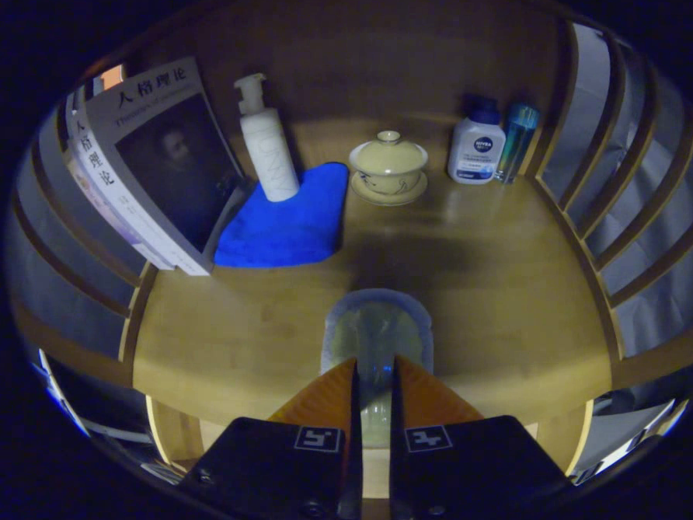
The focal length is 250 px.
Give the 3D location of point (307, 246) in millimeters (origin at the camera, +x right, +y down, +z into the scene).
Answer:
(-37, -14, 233)

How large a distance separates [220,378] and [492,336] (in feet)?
0.780

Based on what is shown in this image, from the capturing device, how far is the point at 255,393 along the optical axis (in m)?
0.168

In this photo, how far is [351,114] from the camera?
23.9 centimetres

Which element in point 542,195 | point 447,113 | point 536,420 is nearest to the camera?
point 536,420

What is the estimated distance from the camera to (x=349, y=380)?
0.112 m

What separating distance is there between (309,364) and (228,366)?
7.8 centimetres

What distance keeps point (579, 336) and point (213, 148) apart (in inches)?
18.08

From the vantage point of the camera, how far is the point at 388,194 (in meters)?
0.253

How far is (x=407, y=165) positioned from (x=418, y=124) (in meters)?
0.086

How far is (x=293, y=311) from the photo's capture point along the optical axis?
0.211m

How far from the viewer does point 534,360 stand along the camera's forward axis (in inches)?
5.72

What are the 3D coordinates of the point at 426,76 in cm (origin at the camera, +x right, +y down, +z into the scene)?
(7.5, -22.4, 18.2)

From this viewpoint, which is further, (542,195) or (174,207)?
(542,195)

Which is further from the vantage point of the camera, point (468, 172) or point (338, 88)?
point (468, 172)

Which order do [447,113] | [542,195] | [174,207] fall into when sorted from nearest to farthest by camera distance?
[174,207], [447,113], [542,195]

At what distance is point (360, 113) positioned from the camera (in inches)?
9.36

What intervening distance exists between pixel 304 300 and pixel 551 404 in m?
0.244

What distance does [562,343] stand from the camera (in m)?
0.144

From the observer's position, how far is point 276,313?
21.1cm

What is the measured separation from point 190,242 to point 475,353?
28.8 centimetres

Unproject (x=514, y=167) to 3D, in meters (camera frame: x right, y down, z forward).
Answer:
(0.216, -0.143, 0.253)
